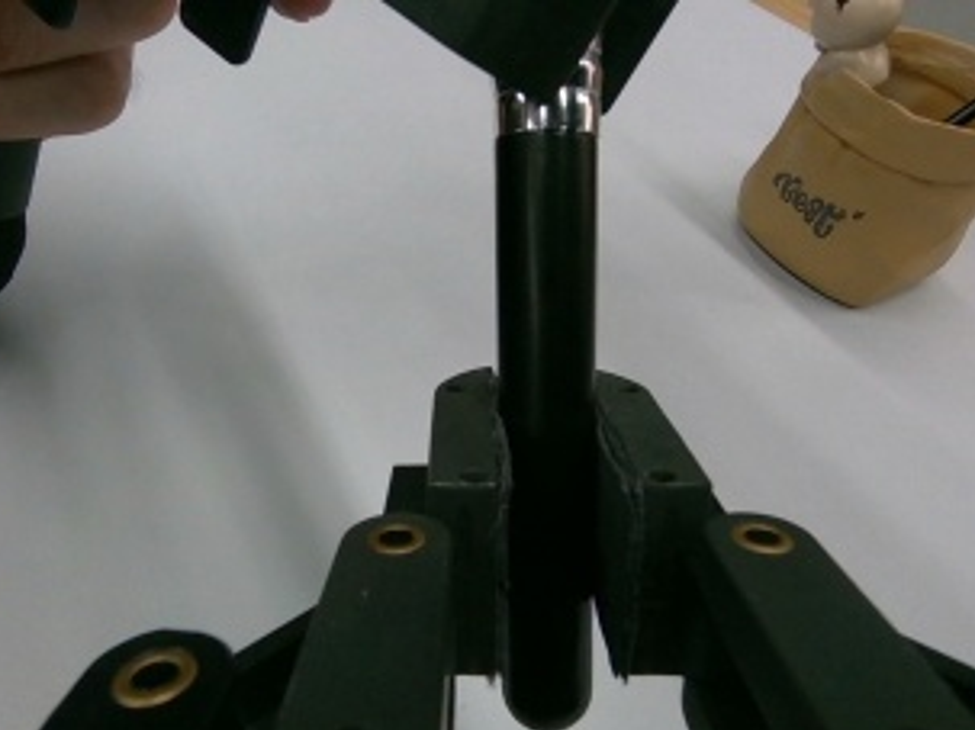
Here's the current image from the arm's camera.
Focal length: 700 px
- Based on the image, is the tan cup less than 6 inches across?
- Yep.
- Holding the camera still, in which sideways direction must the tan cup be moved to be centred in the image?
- Left.
